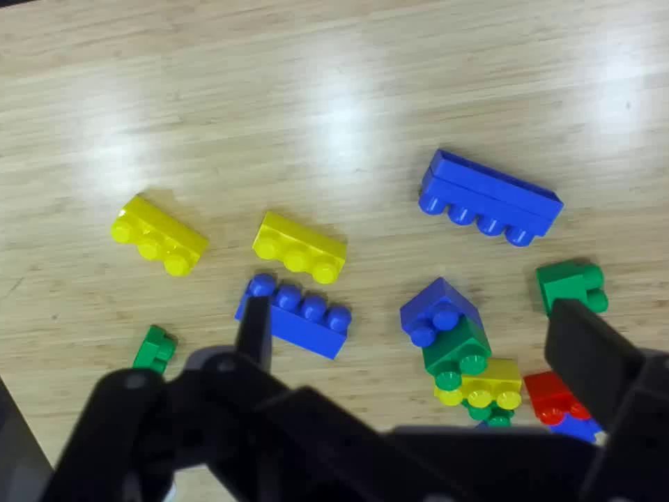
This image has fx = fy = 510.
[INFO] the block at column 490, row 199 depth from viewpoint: 20 inches
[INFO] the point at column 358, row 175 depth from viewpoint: 21 inches
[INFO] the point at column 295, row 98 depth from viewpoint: 20 inches
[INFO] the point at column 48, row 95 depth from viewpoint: 20 inches
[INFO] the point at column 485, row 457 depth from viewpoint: 4 inches
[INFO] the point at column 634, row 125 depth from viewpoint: 20 inches
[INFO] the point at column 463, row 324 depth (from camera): 21 inches
